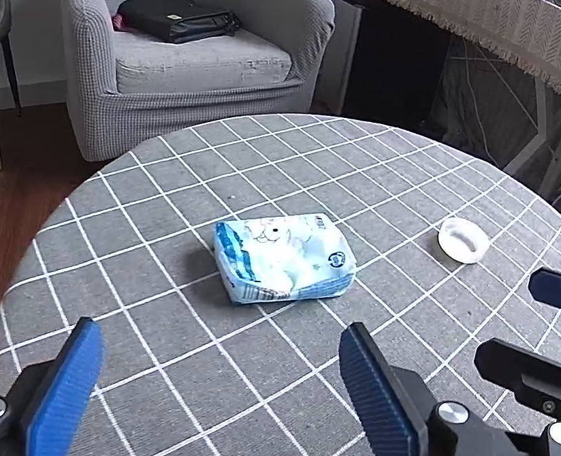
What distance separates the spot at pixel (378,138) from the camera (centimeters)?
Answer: 41.2 centimeters.
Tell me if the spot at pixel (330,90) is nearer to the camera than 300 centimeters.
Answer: Yes.
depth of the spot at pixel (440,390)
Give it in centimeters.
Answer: 20.3 centimeters.
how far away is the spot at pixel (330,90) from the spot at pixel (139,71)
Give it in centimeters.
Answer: 95.4 centimeters.
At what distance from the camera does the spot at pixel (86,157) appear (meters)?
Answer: 0.992 meters.
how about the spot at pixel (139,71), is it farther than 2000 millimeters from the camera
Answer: No.
